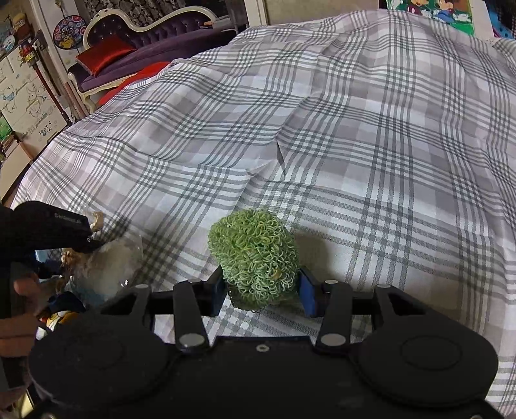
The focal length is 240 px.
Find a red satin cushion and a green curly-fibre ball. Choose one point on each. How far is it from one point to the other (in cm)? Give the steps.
Red satin cushion: at (103, 53), depth ~ 122.0 cm
Green curly-fibre ball: at (255, 255), depth ~ 11.2 cm
Gap across the image ~ 173.9 cm
Depth gap = 122.0 - 11.2 = 110.8 cm
Distance = sqrt(gap across the image**2 + depth gap**2) = sqrt(173.9**2 + 110.8**2) = 206.2 cm
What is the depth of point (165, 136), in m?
0.317
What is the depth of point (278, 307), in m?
0.158
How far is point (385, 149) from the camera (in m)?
0.234
